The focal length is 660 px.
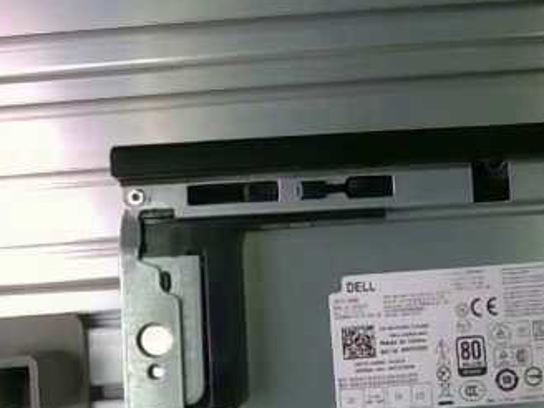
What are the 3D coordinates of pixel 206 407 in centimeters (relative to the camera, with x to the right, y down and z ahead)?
(-1.9, 5.9, 18.6)

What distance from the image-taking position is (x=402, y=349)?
0.640 feet

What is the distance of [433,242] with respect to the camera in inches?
7.81

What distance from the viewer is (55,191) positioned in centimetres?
37.2

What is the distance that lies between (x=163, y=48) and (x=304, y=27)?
80 millimetres

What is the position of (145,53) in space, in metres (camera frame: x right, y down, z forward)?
(-0.071, -0.083, 0.380)

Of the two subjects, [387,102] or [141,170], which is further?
[387,102]

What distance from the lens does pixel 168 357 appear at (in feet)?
0.605

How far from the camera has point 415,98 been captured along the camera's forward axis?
0.368 metres

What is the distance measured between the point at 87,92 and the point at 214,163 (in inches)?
8.25

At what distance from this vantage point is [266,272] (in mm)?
200

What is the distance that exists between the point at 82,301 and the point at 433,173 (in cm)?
23.7

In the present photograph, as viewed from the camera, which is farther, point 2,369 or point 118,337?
point 118,337

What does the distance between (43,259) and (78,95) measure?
0.094 meters

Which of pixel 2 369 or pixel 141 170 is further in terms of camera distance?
pixel 2 369

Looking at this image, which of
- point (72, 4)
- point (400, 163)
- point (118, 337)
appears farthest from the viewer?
point (72, 4)

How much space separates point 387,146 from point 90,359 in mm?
235

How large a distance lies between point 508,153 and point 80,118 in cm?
25.8

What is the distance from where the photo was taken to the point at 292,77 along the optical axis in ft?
1.225

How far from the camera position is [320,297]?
19.8 centimetres

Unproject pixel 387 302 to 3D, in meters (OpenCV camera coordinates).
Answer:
(0.035, 0.030, 0.197)

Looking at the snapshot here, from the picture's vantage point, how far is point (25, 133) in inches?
14.85

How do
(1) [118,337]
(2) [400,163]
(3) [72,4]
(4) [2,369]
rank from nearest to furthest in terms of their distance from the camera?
(2) [400,163], (4) [2,369], (1) [118,337], (3) [72,4]
